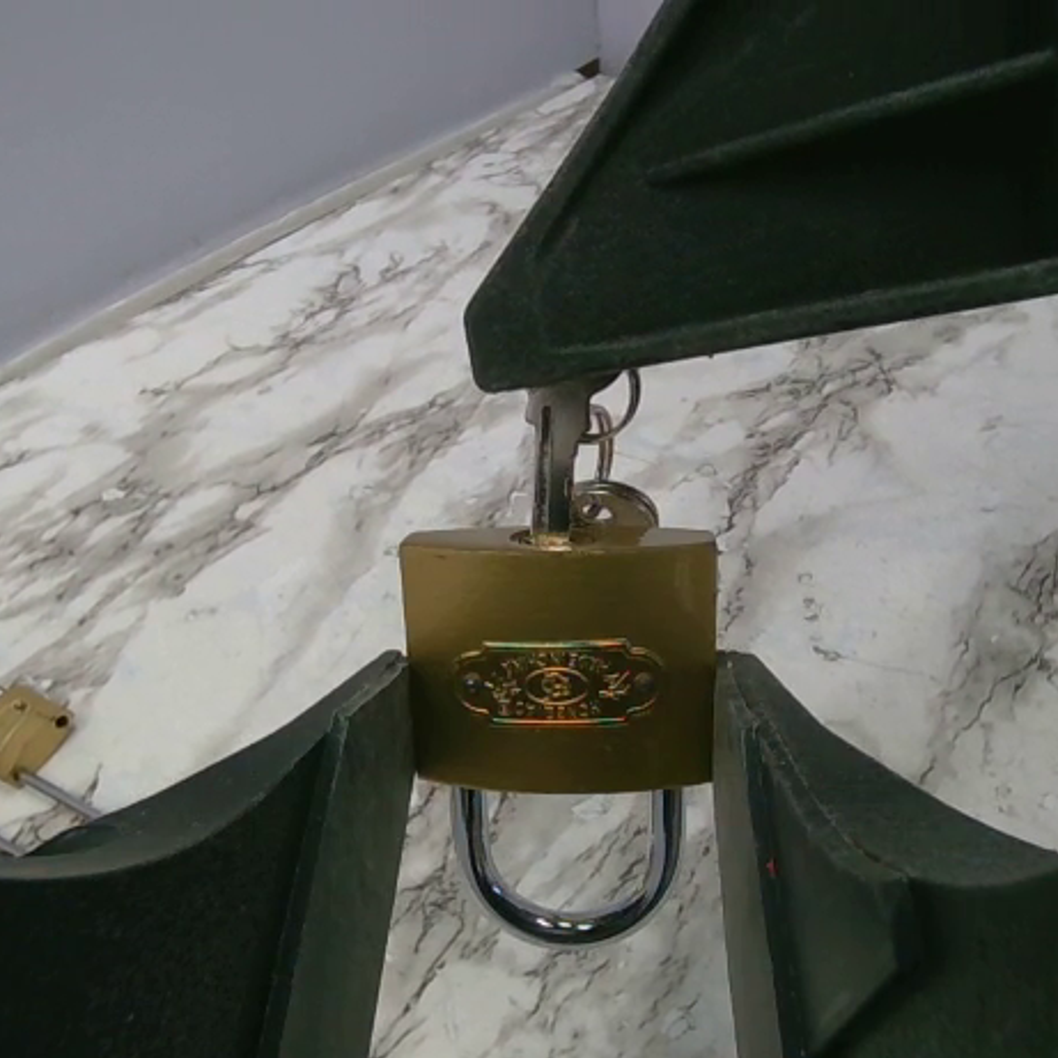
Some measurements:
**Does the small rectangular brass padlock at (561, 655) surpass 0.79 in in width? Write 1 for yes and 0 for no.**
1

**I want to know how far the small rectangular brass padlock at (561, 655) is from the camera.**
approx. 13.2 cm

